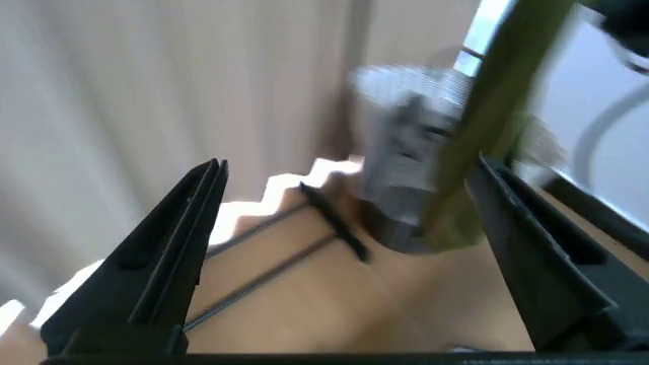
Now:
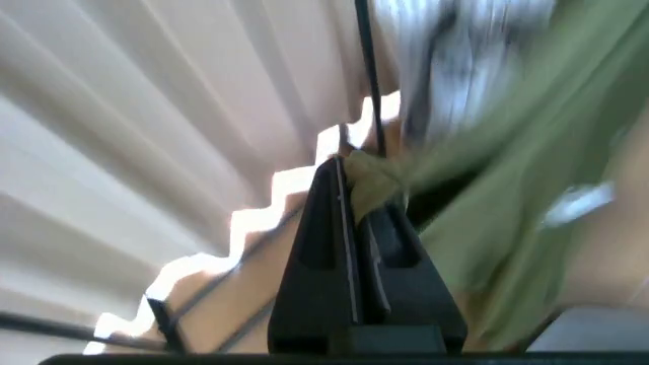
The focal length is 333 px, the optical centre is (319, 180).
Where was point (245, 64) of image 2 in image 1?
[245, 99]
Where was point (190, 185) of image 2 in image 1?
[156, 187]
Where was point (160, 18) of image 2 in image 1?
[193, 44]
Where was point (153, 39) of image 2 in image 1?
[181, 57]
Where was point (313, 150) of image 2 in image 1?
[271, 187]
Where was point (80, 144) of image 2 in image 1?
[90, 121]
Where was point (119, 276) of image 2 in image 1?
[45, 261]
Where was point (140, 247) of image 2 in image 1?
[80, 236]
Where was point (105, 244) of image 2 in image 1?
[47, 224]
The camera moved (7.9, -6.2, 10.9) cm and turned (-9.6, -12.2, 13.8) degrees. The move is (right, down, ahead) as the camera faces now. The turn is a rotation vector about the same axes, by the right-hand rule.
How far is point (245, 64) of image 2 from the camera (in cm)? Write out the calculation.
Same point in image 1: (245, 99)
Lens distortion: small
With the camera's turn undone = (245, 99) rotated by (9.6, 12.2, -13.8) degrees = (290, 53)
Shift in x = 290 − 245 = 45 px
Pixels from centre = 290 − 319 = -29 px
Depth = (focal length × move right − pixels from centre × move ahead) ÷ shift = (333 × 7.9 − (-29) × 10.9) ÷ 45 = (2630.7 − (-316.1)) ÷ 45 = 2946.8 ÷ 45 = 65.5 cm
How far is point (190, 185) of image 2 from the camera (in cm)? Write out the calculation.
Same point in image 1: (156, 187)
Lens distortion: small
With the camera's turn undone = (156, 187) rotated by (9.6, 12.2, -13.8) degrees = (235, 161)
Shift in x = 235 − 190 = 45 px
Pixels from centre = 235 − 319 = -84 px
Depth = (focal length × move right − pixels from centre × move ahead) ÷ shift = (333 × 7.9 − (-84) × 10.9) ÷ 45 = (2630.7 − (-915.6)) ÷ 45 = 3546.3 ÷ 45 = 78.8 cm
